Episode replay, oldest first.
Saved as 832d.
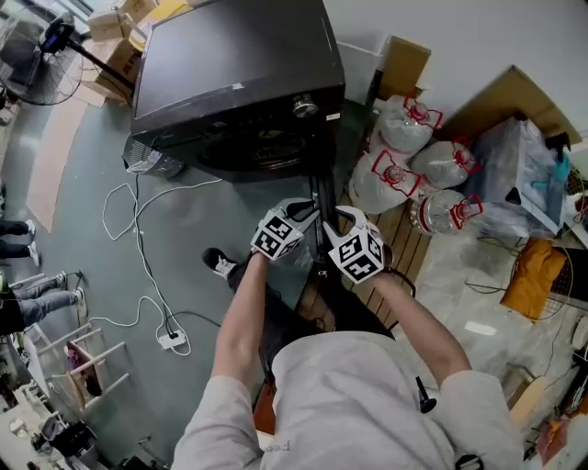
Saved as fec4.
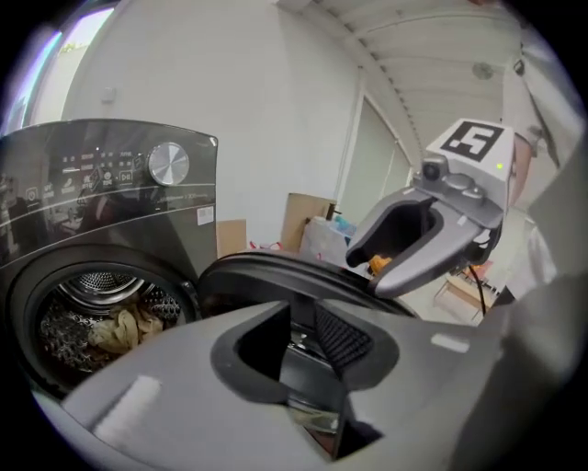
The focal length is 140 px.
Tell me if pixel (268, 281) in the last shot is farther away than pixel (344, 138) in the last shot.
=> no
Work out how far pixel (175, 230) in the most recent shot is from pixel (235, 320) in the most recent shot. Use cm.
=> around 21.8 cm
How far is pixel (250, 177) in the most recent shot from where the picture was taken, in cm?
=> around 87.4 cm
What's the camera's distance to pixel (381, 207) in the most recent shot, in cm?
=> around 14.1 cm
